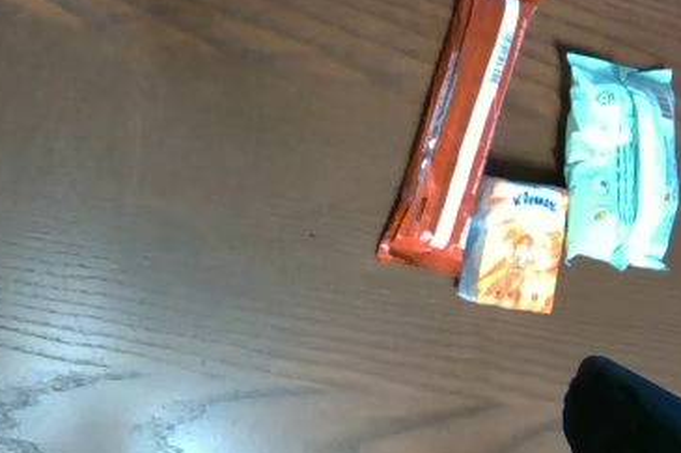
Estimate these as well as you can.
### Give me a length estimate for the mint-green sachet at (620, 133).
0.122 metres

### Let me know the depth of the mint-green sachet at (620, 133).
0.342 metres

